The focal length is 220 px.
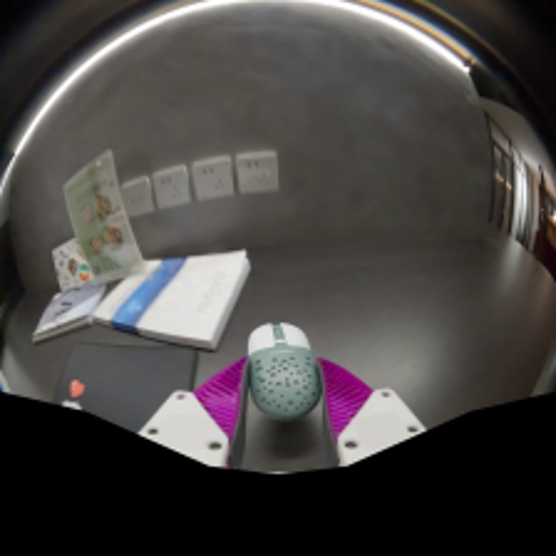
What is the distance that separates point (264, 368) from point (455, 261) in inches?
23.07

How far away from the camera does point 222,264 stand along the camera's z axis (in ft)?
1.379

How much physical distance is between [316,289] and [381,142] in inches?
15.91

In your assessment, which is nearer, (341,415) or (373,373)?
(341,415)

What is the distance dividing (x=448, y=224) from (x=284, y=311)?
0.644 m

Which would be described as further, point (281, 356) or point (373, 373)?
point (373, 373)

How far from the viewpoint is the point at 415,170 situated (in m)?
0.455

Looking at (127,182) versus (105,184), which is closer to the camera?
(105,184)

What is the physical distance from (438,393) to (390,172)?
511mm

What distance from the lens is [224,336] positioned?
0.999 ft

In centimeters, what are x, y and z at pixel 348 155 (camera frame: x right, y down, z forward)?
(16.6, -28.9, 43.5)

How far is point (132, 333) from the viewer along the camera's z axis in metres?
0.304

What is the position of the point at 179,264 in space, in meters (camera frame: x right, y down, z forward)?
(-0.217, -0.029, 0.446)

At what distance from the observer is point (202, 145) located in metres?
0.393

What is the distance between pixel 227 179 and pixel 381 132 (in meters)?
0.398

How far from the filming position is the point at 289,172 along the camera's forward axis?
1.473ft

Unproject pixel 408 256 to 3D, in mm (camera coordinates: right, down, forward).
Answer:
(326, -51, 474)

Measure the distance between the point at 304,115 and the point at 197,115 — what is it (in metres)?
0.237

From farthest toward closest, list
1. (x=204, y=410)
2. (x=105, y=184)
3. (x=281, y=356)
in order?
(x=105, y=184)
(x=281, y=356)
(x=204, y=410)

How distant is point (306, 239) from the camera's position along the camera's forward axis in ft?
1.774

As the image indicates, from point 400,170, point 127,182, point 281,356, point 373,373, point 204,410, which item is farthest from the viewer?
point 400,170

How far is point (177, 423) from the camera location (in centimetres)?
7.1

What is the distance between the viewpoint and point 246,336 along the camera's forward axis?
11.94 inches
